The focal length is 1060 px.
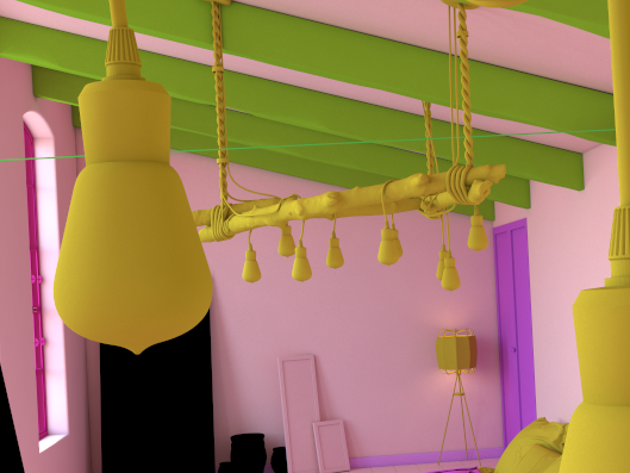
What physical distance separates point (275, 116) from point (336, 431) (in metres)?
4.61

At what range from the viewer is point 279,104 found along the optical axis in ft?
26.3

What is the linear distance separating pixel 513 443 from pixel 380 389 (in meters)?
3.17

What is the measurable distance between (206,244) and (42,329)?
79.5 inches

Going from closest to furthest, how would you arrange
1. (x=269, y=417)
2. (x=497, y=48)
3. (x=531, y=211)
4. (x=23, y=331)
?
(x=497, y=48)
(x=23, y=331)
(x=531, y=211)
(x=269, y=417)

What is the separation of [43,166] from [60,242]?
0.75m

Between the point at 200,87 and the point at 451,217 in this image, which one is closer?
the point at 200,87

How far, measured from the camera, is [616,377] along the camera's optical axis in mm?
458

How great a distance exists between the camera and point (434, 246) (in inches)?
461

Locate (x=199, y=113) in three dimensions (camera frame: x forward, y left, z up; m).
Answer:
(9.84, 1.04, 1.11)

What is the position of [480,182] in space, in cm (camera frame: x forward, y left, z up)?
(479, -75, 25)

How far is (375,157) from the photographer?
9.85 meters

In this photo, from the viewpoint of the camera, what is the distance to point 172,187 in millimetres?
699

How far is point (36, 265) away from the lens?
10484mm

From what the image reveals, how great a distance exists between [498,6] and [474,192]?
13.5 feet

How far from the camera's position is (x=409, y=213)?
11717mm

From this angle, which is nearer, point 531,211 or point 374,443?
point 531,211

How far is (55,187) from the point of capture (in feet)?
34.8

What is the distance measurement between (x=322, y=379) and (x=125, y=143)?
11.0m

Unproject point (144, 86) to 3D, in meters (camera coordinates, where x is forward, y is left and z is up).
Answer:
(0.70, 0.11, 0.10)

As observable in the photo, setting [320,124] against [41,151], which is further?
[41,151]

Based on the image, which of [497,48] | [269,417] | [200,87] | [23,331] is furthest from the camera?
[269,417]

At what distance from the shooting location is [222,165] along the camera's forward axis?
5946 mm
